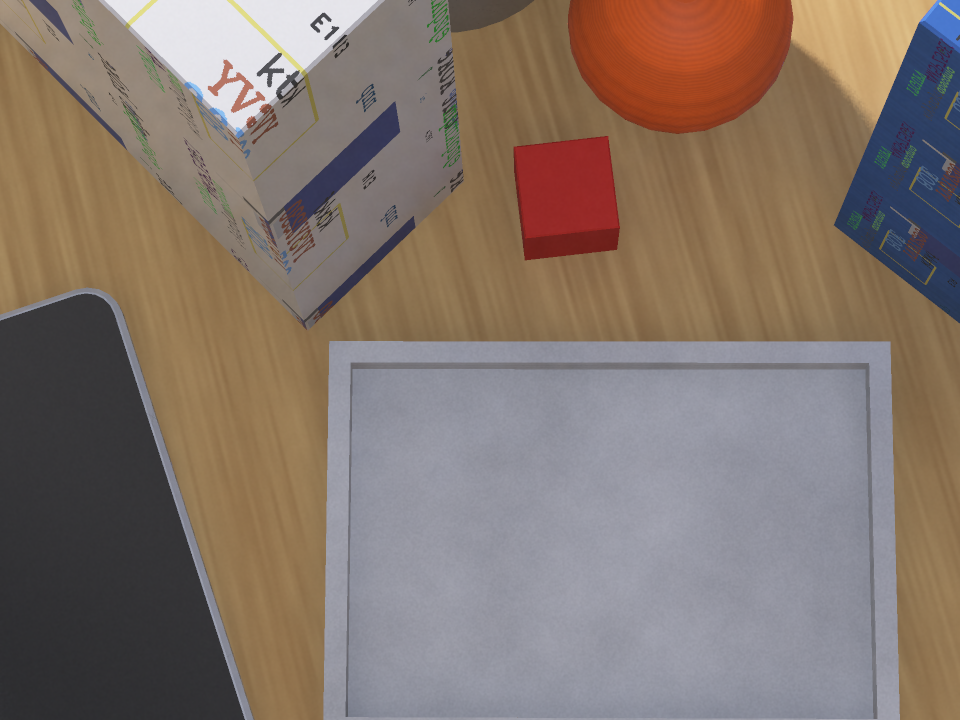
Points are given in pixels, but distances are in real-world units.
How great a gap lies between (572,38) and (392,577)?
0.498 ft

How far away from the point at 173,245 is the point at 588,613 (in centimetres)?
15.3

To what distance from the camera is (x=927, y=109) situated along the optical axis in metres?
0.651

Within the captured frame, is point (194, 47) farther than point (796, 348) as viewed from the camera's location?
No

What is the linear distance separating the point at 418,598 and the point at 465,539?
0.020 meters

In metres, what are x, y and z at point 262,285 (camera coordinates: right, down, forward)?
(-0.060, -0.020, 0.779)

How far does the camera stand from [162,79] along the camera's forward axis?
615 millimetres

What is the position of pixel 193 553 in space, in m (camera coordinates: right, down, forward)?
(-0.076, 0.052, 0.758)

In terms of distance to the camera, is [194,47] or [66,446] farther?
[66,446]

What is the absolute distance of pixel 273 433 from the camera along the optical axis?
2.533ft

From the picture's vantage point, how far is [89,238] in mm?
784

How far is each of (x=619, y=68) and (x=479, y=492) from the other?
120mm

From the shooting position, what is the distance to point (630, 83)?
0.746 metres

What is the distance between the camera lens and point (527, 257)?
2.549 ft

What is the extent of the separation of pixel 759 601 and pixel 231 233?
0.560 ft

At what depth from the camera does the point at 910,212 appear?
0.723 m

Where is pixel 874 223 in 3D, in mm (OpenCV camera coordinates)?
(104, -36, 752)

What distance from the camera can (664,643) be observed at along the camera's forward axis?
0.756 m

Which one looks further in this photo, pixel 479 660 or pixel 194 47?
pixel 479 660

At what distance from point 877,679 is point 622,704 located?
2.65 inches

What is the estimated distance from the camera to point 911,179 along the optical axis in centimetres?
70.0
